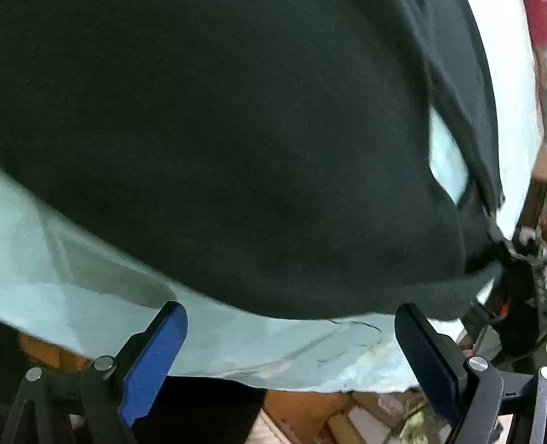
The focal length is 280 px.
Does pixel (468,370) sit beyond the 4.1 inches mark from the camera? no
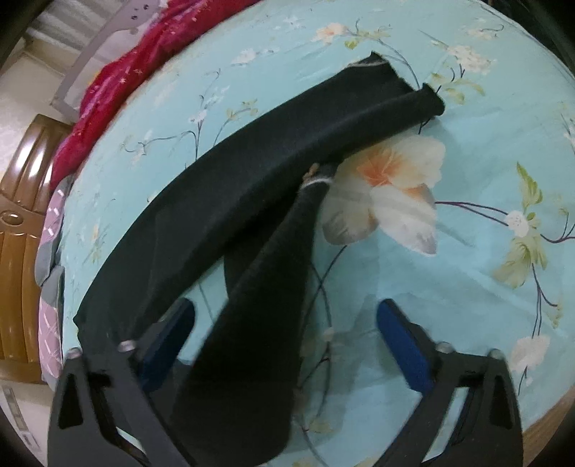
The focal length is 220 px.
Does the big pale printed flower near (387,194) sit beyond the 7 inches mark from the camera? no
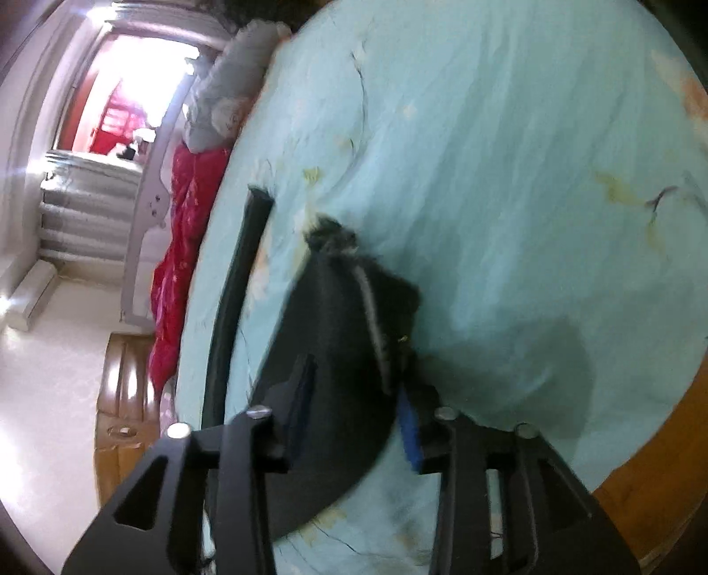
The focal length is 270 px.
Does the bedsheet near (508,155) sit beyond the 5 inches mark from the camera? no
